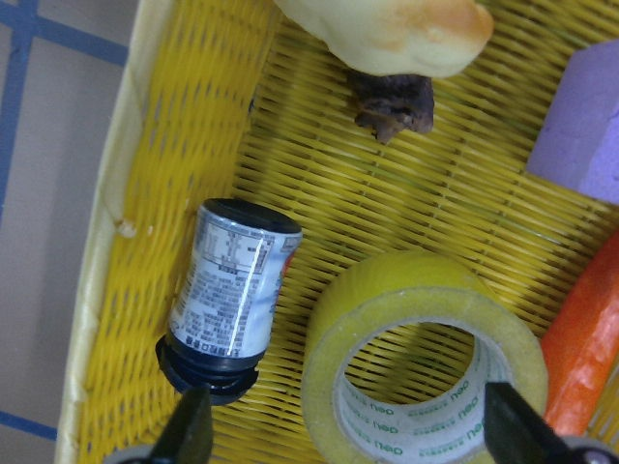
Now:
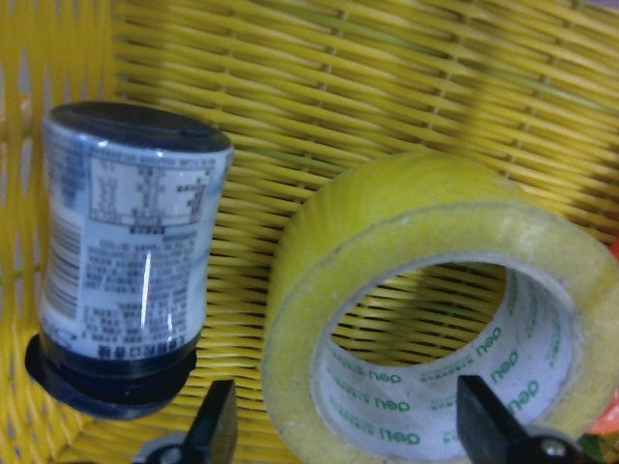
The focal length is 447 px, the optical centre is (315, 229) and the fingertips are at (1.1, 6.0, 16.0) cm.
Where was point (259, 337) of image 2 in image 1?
[294, 368]
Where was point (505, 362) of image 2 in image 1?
[469, 405]
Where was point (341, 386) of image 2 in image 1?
[350, 408]
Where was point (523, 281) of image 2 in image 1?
[482, 345]
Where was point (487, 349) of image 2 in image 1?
[458, 396]
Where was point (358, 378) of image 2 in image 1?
[362, 406]
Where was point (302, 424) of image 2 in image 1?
[323, 424]
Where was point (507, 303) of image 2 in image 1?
[474, 362]
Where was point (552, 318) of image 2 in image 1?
[497, 371]
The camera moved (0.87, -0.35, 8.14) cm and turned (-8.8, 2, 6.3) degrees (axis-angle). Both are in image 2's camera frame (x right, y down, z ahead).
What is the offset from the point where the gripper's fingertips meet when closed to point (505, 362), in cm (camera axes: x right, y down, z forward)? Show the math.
In image 1: (469, 405)
Lens distortion: small
Without the rotation = (469, 405) rotated by (8.8, -2, -6.3) degrees = (459, 312)
Parallax in y = 312 - 362 = -50 px
Pixels from centre = 312 - 229 = 83 px
Depth = (focal length × move down - pixels from centre × move ahead) / parallax = (447 × (-0.35) - 83 × 8.14) / (-50) = (-156.45 - 675.62) / (-50) = -832.07 / (-50) = 16.6 cm
Right of the camera = (x - centre x) × depth / focal length = (505 - 315) × 16.6 / 447 = 7.1 cm
Down from the camera = (y - centre y) × depth / focal length = (362 - 229) × 16.6 / 447 = 4.9 cm
Offset = (right, down, depth) - fingertips = (7.1, 4.9, 16.6) - (1.1, 6.0, 16.0) = (6.0, -1.1, 0.6) cm
Between the fingers? no
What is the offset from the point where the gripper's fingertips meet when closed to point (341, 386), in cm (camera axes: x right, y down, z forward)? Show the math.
In image 1: (350, 408)
Lens distortion: small
Without the rotation = (350, 408) rotated by (8.8, -2, -6.3) degrees = (348, 328)
Parallax in y = 328 - 386 = -58 px
Pixels from centre = 328 - 229 = 99 px
Depth = (focal length × move down - pixels from centre × move ahead) / parallax = (447 × (-0.35) - 99 × 8.14) / (-58) = (-156.45 - 805.86) / (-58) = -962.31 / (-58) = 16.6 cm
Right of the camera = (x - centre x) × depth / focal length = (341 - 315) × 16.6 / 447 = 1.0 cm
Down from the camera = (y - centre y) × depth / focal length = (386 - 229) × 16.6 / 447 = 5.8 cm
Offset = (right, down, depth) - fingertips = (1.0, 5.8, 16.6) - (1.1, 6.0, 16.0) = (-0.1, -0.2, 0.6) cm
Between the fingers? maybe
